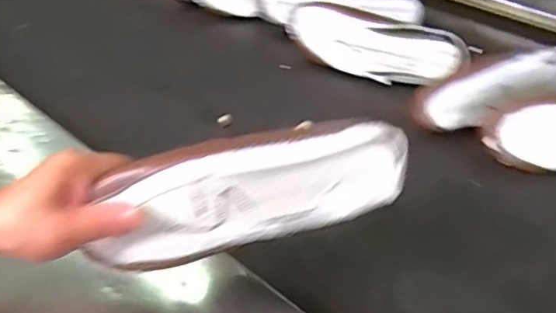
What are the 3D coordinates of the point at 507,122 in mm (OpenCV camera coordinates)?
(250, -36, 600)

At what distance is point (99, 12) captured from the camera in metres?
1.110

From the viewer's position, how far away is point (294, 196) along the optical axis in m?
0.369

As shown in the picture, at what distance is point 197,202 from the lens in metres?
0.356

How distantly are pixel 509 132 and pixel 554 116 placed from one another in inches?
1.78

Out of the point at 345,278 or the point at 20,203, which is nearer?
the point at 20,203

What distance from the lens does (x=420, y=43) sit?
72.0cm

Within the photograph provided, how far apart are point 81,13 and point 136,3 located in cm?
12.1

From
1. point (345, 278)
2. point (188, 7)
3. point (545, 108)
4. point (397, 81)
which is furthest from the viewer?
point (188, 7)

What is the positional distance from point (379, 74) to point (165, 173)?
47.6cm

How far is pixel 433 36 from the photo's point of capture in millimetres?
723

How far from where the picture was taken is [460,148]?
2.162ft

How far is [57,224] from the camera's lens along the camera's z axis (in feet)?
1.115

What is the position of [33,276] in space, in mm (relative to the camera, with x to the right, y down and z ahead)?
(-236, 116, 475)

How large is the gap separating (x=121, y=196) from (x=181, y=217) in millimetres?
44

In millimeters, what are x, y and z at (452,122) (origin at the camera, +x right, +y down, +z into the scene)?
(210, -40, 659)

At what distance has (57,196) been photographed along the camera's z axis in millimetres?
343

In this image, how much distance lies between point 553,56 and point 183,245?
534 millimetres

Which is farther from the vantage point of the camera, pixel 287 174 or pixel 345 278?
pixel 345 278

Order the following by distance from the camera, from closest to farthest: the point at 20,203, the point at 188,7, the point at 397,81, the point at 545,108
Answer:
1. the point at 20,203
2. the point at 545,108
3. the point at 397,81
4. the point at 188,7

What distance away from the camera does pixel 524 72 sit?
651mm

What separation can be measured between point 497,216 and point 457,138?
0.112 metres

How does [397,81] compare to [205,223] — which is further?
[397,81]
